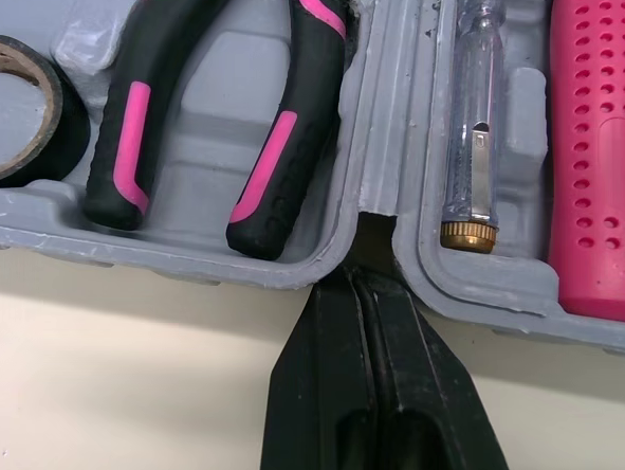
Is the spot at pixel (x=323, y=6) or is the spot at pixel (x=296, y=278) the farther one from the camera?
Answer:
spot at pixel (x=323, y=6)
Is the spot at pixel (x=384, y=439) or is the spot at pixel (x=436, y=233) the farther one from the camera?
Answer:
spot at pixel (x=436, y=233)
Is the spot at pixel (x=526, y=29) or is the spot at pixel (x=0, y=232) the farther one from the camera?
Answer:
spot at pixel (x=526, y=29)
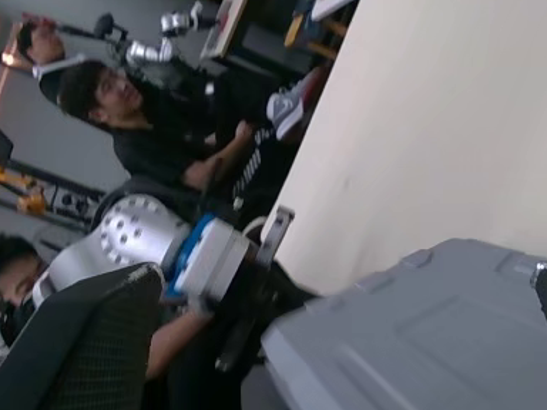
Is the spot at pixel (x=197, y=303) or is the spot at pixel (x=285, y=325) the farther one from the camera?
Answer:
spot at pixel (x=197, y=303)
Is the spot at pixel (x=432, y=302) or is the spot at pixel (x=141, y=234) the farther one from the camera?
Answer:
spot at pixel (x=141, y=234)
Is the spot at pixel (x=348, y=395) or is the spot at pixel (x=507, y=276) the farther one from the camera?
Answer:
spot at pixel (x=507, y=276)
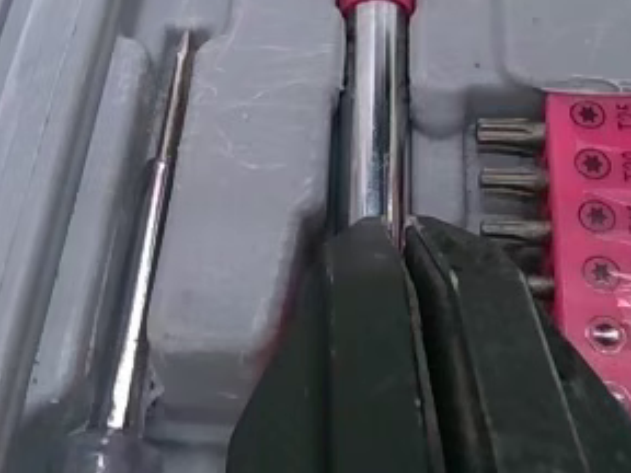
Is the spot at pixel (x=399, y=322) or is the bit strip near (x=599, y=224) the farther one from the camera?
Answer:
bit strip near (x=599, y=224)
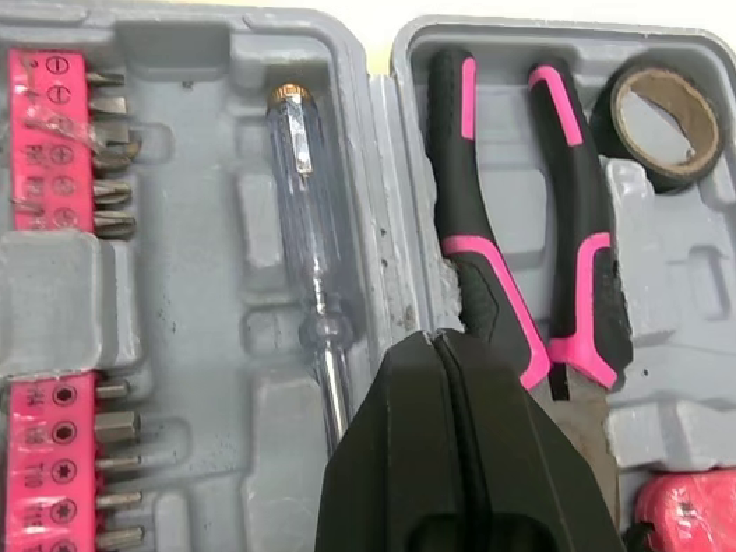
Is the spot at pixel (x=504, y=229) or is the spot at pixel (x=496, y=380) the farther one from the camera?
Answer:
spot at pixel (x=504, y=229)
